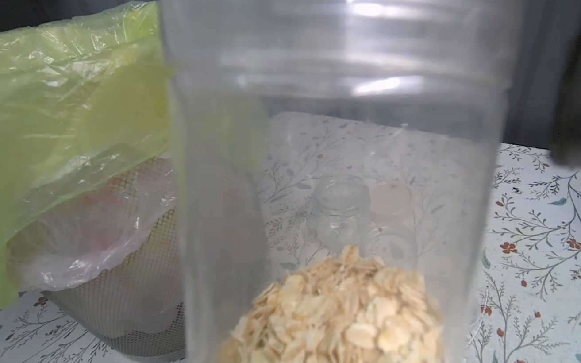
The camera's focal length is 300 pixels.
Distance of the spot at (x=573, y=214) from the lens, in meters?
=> 0.372 m
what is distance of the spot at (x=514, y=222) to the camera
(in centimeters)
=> 38.2 cm
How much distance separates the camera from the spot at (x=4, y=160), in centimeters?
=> 16.4 cm
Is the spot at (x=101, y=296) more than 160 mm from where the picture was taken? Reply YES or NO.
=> YES
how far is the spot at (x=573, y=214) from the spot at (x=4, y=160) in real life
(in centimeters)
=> 57.4 cm
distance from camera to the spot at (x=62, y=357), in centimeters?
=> 36.6 cm
